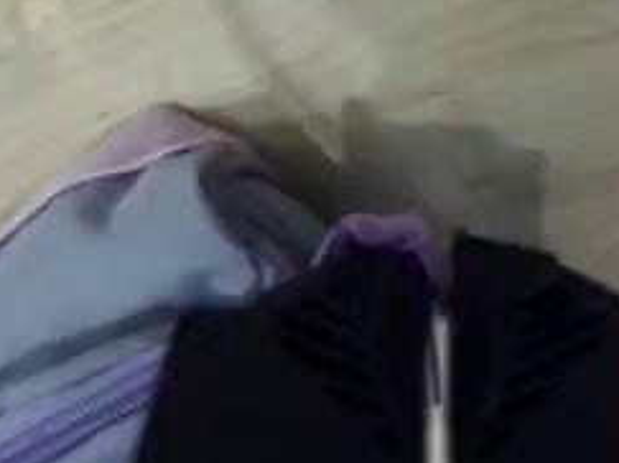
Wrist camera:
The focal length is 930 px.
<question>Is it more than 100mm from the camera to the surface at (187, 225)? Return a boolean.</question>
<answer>True</answer>
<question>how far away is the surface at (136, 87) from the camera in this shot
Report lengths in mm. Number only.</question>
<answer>234</answer>
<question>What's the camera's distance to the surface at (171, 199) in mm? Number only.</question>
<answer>214</answer>
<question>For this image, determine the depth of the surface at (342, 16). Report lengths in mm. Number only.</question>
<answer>212</answer>
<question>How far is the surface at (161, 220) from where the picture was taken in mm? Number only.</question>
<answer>216</answer>
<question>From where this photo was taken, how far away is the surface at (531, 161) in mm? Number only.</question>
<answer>216</answer>
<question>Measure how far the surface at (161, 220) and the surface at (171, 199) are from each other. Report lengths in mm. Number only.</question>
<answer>5</answer>
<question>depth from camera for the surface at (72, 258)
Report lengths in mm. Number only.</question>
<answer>224</answer>
